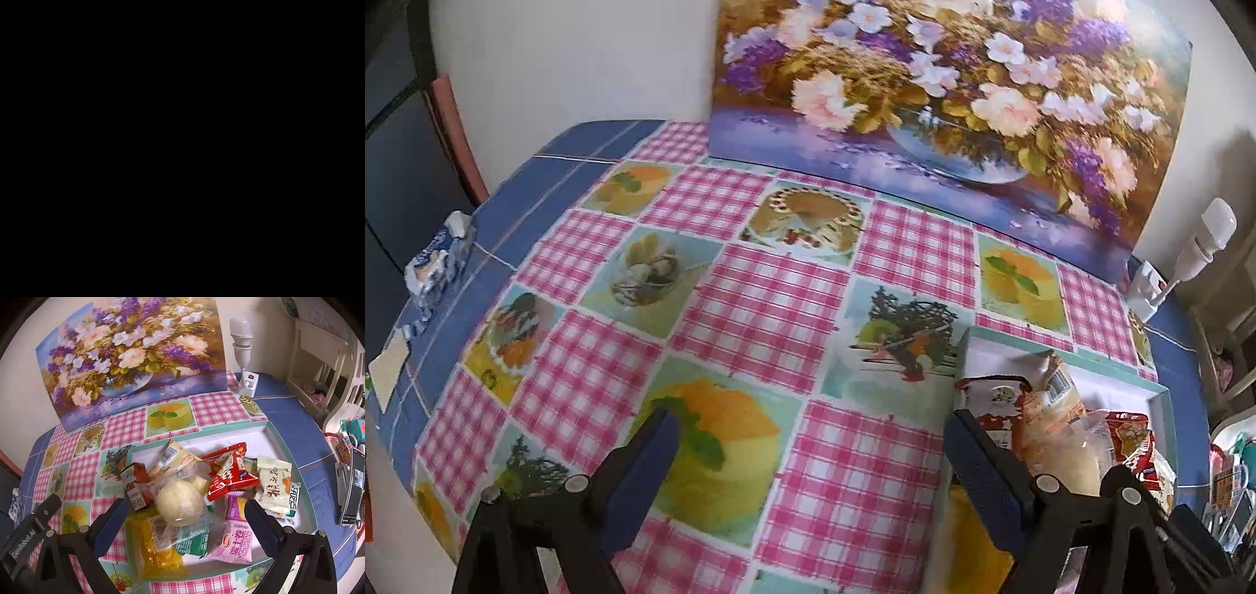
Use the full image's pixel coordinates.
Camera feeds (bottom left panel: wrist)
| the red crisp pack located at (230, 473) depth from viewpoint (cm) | 17.2 |
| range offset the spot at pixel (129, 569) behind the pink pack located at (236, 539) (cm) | 2.2 |
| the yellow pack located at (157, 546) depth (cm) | 14.7 |
